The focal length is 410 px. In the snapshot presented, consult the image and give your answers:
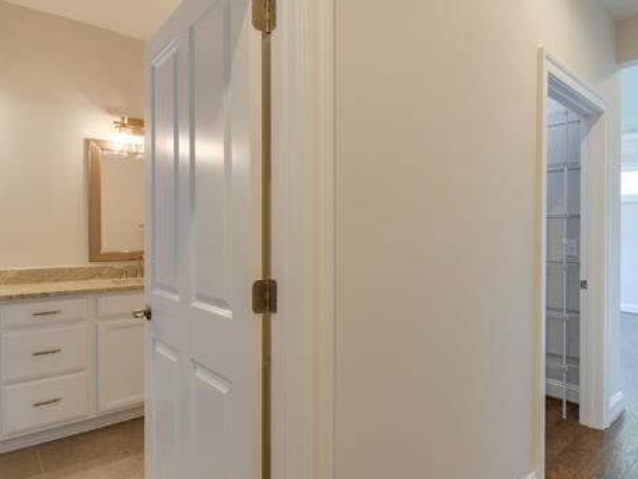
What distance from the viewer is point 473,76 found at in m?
1.42

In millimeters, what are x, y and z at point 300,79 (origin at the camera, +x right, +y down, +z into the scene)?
(-39, -379, 991)

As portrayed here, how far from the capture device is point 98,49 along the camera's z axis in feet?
10.4

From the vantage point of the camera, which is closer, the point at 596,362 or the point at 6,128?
the point at 596,362

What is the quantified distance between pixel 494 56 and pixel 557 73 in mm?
585

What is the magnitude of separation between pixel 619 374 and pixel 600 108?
1817 millimetres

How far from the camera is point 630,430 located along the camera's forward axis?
233cm

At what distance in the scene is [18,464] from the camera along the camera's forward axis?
2396mm

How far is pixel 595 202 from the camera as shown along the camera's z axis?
7.65ft

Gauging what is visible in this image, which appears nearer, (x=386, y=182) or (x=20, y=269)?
(x=386, y=182)

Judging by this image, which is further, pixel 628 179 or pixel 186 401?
pixel 628 179

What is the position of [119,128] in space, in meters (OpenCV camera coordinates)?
(-1.44, -0.81, 3.23)

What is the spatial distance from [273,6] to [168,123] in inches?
27.4

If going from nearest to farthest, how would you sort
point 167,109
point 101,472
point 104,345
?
point 167,109
point 101,472
point 104,345

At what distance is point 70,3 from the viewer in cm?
285

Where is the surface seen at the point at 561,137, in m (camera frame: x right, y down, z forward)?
(1.81, -0.75, 2.86)

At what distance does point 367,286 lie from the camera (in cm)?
111

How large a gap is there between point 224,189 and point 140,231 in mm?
2352

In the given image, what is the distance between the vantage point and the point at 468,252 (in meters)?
1.41

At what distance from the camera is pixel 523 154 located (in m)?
1.67

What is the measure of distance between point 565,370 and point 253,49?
2.85 metres

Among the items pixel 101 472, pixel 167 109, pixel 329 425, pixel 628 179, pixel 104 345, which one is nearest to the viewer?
pixel 329 425

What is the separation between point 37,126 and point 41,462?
6.77 ft
